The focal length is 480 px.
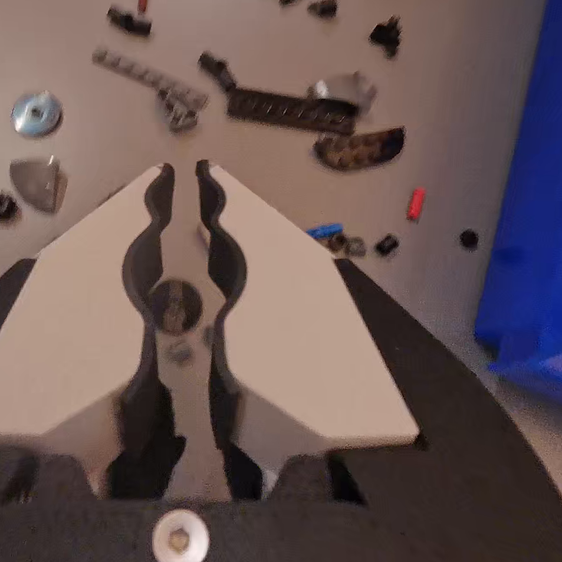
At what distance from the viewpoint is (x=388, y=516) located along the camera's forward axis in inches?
2.48

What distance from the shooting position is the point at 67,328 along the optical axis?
0.246 feet

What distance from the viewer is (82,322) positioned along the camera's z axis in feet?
0.25

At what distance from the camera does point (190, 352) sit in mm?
202

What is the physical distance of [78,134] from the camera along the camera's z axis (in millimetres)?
211

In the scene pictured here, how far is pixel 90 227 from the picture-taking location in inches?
3.75

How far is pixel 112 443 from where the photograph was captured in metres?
0.07

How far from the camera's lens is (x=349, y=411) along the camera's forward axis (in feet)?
0.24

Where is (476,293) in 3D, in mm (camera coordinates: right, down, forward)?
(84, 3, 242)

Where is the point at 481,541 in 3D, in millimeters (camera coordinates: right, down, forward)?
(21, 28, 64)

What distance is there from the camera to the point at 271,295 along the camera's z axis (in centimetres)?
8.9
